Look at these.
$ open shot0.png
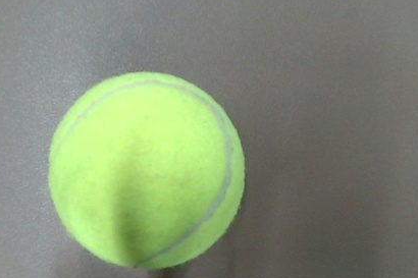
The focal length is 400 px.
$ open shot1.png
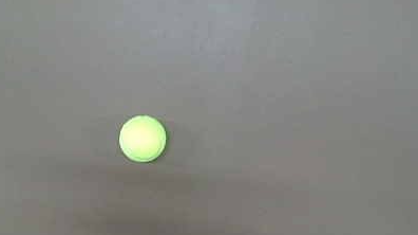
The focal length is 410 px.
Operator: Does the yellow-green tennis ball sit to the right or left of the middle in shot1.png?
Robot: left
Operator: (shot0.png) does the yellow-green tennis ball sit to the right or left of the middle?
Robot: left
